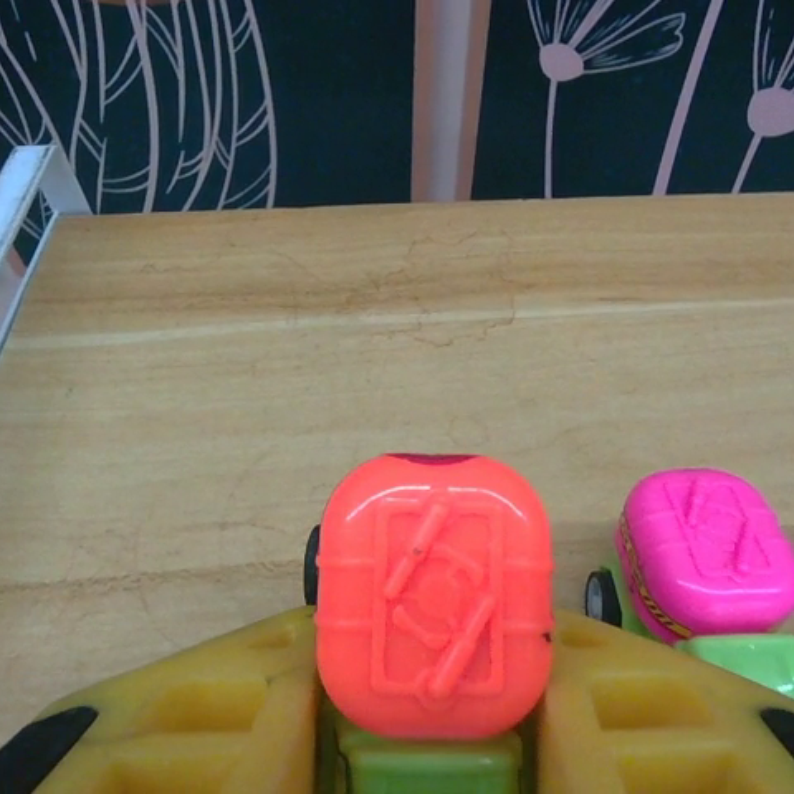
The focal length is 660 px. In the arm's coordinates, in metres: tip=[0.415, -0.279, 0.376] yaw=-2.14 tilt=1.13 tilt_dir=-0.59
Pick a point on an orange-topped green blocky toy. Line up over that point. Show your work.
Orange-topped green blocky toy: pixel (434, 677)
Where the gripper would land: (416, 639)
Offset right in the image ≈ -0.001 m
Offset up in the image ≈ -0.012 m
Image right, in the arm's axes = (cos(yaw), sin(yaw)) = (cos(-2.14), sin(-2.14)) = (-0.539, -0.842)
Image up, in the arm's axes = (-sin(yaw), cos(yaw)) = (0.842, -0.539)
Move = offset right × image right + offset up × image up = -0.001 × (-0.539, -0.842) + (-0.012) × (0.842, -0.539) = (-0.010, 0.007) m
Target = tip + move = (0.415, -0.279) + (-0.010, 0.007) = (0.405, -0.272) m
Length of the move = √((-0.010)² + 0.007²) = 0.012 m
Lined up before the move (within 0.02 m)? 0.012 < 0.02, so yes
